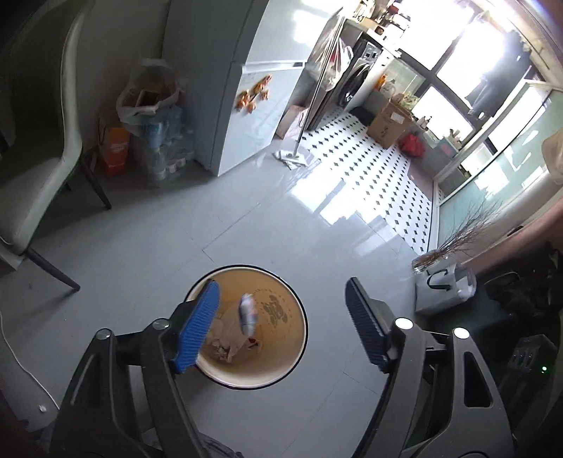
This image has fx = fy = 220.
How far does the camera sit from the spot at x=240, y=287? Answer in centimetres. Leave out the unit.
48.9

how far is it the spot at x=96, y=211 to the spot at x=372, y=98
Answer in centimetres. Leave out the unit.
273.9

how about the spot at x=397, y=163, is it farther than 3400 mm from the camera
No.

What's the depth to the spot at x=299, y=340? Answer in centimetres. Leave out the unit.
38.6

